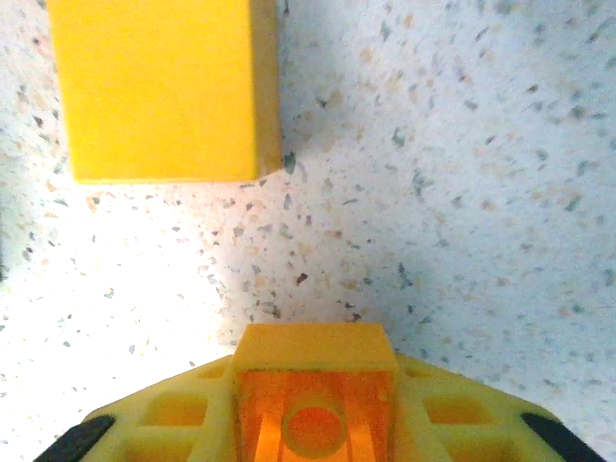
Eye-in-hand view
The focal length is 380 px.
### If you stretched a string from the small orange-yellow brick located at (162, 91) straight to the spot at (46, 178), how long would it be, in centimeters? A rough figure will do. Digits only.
6

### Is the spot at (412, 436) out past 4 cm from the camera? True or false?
True

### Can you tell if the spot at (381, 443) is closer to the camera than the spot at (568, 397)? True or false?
True

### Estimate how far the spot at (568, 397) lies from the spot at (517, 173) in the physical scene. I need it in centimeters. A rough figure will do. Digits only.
6

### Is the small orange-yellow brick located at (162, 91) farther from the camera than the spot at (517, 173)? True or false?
False

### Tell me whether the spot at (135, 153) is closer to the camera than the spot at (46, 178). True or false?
True

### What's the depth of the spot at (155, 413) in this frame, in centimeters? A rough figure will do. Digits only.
6

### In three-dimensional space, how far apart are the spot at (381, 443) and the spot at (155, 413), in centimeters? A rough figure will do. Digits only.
4

